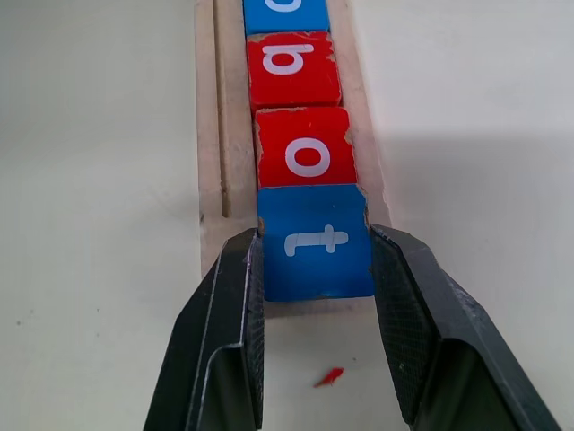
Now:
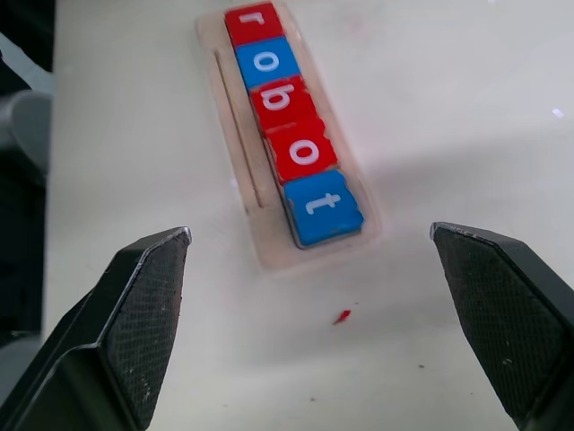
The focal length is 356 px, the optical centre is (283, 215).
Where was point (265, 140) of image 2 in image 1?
[253, 118]
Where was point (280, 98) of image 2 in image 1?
[289, 60]
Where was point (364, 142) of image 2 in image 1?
[398, 151]
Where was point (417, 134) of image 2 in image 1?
[475, 156]
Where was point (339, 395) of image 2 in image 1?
out of view
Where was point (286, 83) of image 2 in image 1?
[304, 41]
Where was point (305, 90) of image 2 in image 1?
[330, 56]
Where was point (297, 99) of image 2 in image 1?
[314, 67]
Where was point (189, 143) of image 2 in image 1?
[143, 95]
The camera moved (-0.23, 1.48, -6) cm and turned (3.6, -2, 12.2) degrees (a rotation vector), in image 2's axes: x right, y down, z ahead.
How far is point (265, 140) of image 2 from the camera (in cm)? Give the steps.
Same point in image 1: (253, 118)
Lens distortion: small
Corrected for the turn = (253, 118) rotated by (-3.6, 2, -12.2) degrees = (249, 149)
Shift in x = 249 − 265 = -16 px
Pixels from centre = 249 − 283 = -34 px
Depth = (focal length × move right − pixels from centre × move ahead) ÷ shift = (356 × (-0.23) − (-34) × (-6)) ÷ (-16) = (-81.88 − 204) ÷ (-16) = -285.88 ÷ (-16) = 17.9 cm
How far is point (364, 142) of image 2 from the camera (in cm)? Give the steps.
Same point in image 1: (398, 151)
Lens distortion: small
Corrected for the turn = (398, 151) rotated by (-3.6, 2, -12.2) degrees = (397, 149)
Shift in x = 397 − 364 = 33 px
Pixels from centre = 397 − 283 = 114 px
Depth = (focal length × move right − pixels from centre × move ahead) ÷ shift = (356 × (-0.23) − 114 × (-6)) ÷ 33 = (-81.88 − (-684)) ÷ 33 = 602.12 ÷ 33 = 18.2 cm
